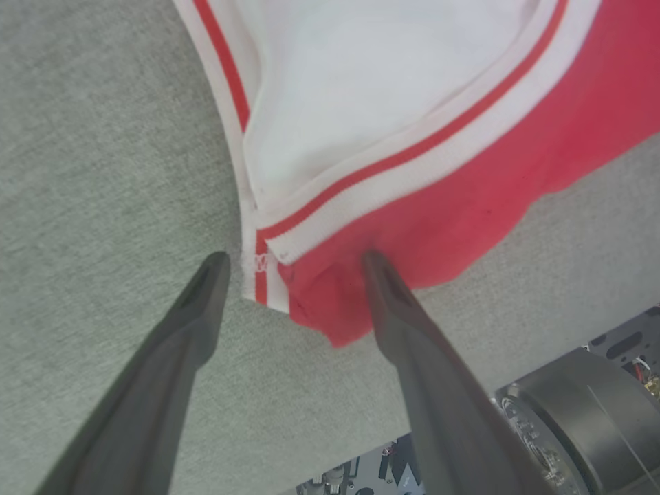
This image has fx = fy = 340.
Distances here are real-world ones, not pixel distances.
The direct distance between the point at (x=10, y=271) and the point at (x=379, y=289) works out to 0.118 meters.
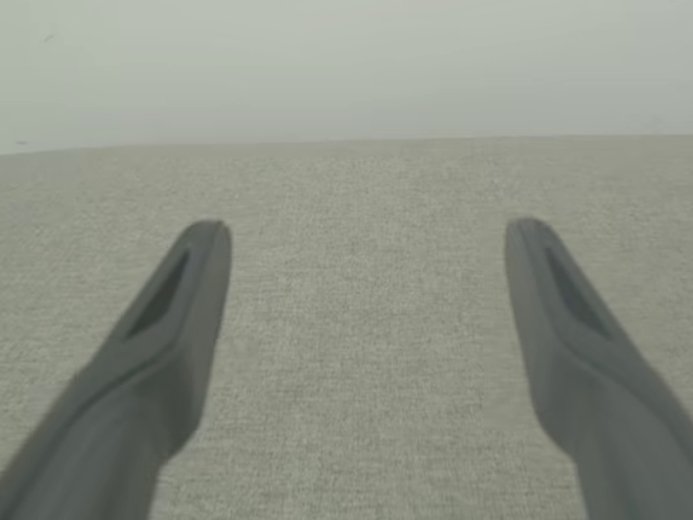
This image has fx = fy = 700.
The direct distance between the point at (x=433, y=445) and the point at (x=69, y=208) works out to 0.292 meters.
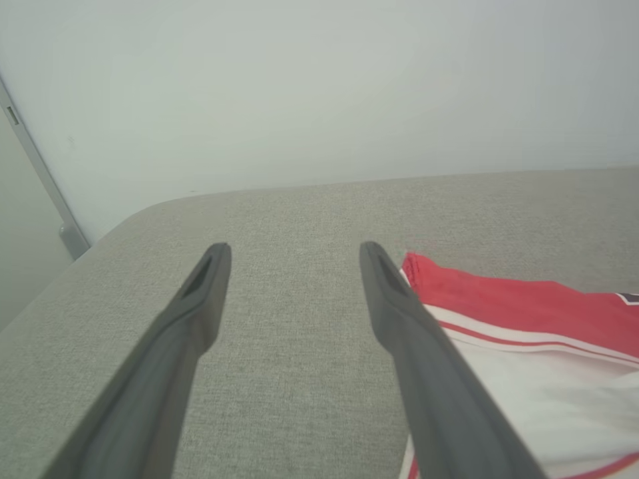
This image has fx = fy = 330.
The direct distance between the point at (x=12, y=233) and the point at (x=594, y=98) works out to 1.180 meters.
